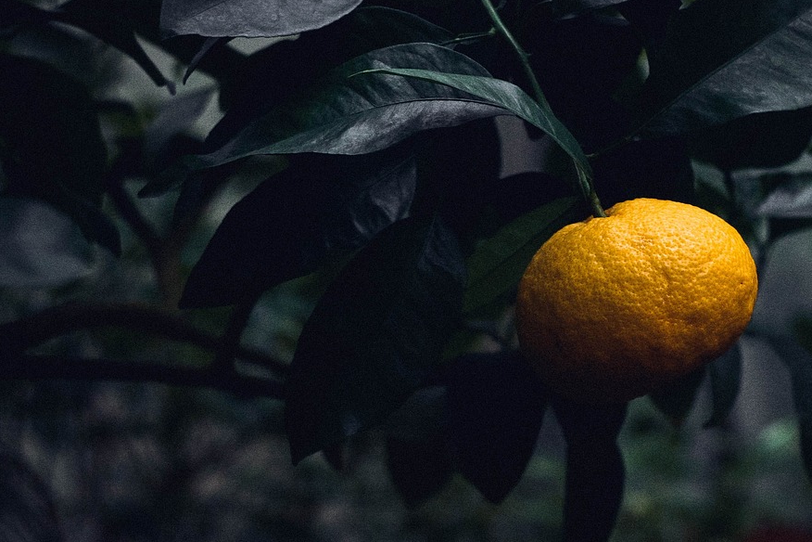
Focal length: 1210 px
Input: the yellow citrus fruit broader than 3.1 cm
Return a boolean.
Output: True
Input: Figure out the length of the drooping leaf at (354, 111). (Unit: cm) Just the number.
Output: 9.8
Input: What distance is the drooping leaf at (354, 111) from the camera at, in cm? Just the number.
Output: 32.5
